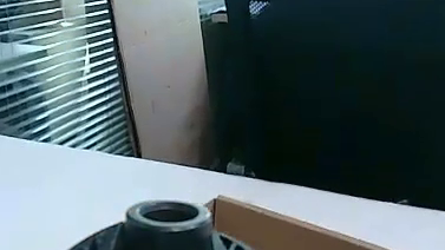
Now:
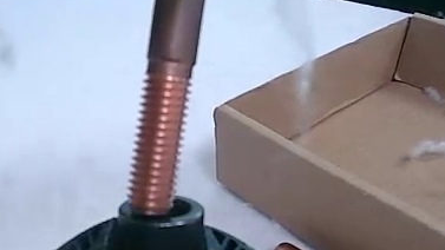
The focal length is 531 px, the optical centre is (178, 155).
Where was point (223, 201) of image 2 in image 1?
out of view
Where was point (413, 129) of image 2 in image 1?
out of view
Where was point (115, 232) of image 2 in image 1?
on the gripper
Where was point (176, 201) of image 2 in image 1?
on the gripper
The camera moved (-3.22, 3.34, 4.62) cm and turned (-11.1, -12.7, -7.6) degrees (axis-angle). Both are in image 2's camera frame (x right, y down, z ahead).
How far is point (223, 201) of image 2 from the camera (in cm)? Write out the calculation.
In image 1: out of view, so can't triangulate
Depth ≈ 25.8 cm
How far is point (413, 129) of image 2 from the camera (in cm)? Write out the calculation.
In image 1: out of view, so can't triangulate
Depth ≈ 28.6 cm
